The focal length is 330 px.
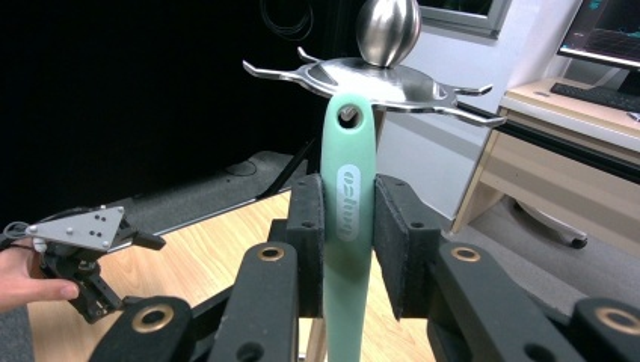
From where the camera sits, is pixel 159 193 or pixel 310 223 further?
pixel 159 193

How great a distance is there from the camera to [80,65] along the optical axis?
1.093 meters

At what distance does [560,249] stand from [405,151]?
3.002 feet

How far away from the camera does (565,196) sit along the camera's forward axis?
4.134 feet

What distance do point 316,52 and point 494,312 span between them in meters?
1.674

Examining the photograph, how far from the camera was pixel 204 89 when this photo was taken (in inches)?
56.11

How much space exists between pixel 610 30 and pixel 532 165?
0.623 metres

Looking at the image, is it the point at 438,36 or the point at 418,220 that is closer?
the point at 418,220

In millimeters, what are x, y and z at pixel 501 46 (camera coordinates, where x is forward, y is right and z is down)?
(1239, 694, -513)

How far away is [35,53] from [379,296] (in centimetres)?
123.0

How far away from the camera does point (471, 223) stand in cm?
173.5

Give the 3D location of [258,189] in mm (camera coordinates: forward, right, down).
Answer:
(1740, -320, 46)

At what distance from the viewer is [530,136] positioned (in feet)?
3.254

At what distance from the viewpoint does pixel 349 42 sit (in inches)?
60.04

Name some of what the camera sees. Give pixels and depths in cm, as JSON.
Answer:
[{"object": "mint-green spatula", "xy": [347, 204], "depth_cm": 10.3}]

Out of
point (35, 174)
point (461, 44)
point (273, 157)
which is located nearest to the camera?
point (35, 174)

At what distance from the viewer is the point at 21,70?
100.6cm

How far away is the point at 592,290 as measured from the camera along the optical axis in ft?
4.644
